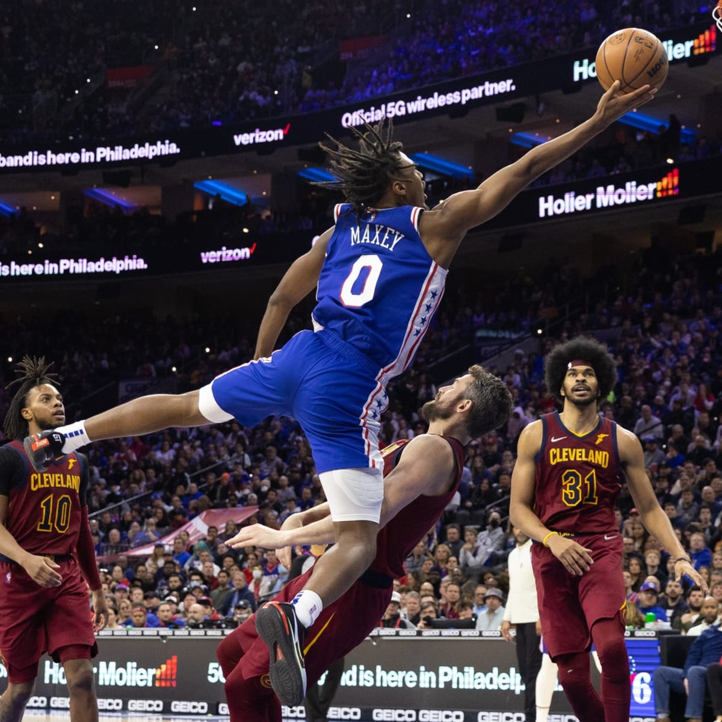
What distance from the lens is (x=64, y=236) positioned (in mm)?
33062

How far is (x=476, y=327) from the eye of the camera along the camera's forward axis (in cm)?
2730

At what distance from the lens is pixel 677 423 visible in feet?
59.6

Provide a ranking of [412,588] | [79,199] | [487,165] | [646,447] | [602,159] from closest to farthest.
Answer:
[412,588], [646,447], [602,159], [487,165], [79,199]

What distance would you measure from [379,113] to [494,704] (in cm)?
1853

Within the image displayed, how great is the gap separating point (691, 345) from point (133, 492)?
12264mm

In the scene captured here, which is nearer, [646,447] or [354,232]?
[354,232]

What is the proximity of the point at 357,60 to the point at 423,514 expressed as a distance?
92.5ft

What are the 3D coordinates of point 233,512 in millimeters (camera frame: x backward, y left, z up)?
(-20578, 2349, -2804)

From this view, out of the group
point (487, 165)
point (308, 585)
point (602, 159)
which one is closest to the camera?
point (308, 585)

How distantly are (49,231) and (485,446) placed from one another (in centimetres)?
2186

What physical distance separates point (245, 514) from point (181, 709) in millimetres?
7332

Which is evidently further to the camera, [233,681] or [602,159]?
[602,159]

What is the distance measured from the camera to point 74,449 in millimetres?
5059

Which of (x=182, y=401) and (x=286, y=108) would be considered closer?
(x=182, y=401)

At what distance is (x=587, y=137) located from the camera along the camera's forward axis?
17.1 ft

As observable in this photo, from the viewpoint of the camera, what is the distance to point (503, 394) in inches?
224

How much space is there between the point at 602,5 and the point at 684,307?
7.62m

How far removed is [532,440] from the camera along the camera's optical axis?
6852mm

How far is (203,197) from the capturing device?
35844 millimetres

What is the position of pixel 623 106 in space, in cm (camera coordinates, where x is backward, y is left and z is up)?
(-538, -127, 123)

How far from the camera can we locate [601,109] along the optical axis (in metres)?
5.35

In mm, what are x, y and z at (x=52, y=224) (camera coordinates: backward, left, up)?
(-37375, 10338, 4589)
